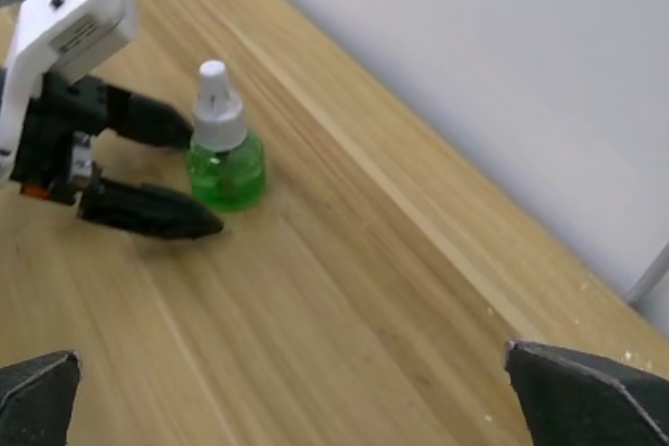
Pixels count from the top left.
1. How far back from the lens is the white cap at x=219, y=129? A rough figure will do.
I'd say 32 cm.
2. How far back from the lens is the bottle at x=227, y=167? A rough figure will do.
I'd say 33 cm.
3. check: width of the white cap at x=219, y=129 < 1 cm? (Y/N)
N
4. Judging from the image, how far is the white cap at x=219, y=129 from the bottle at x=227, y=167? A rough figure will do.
It comes to 2 cm.
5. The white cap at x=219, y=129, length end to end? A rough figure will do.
4 cm, roughly.
